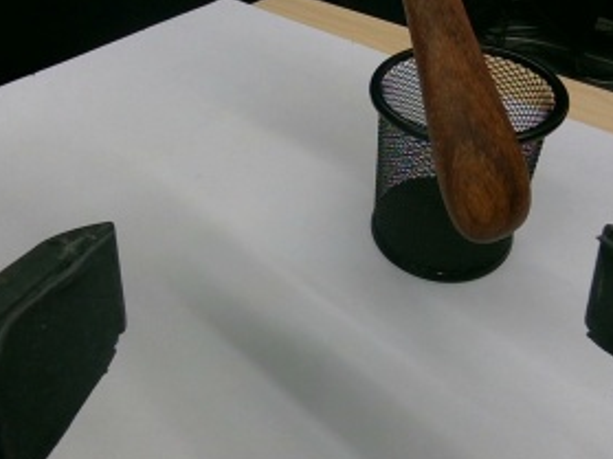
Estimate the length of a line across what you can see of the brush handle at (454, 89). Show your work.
Real size ≈ 2.2 cm
Edge pixels: (424, 97), (493, 81)
Apparent size = √((493 - 424)² + (97 - 81)²) = 71 px
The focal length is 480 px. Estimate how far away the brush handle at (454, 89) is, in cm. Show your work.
Depth = focal length · real size / apparent size = 480 · 2.2 / 71 = 14.9 cm
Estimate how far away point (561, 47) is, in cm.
161.4
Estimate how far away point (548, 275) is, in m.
0.261
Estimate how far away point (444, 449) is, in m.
0.200
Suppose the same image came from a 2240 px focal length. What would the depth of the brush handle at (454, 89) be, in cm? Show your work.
Depth = focal length · real size / apparent size = 2240 · 2.2 / 71 = 69.4 cm
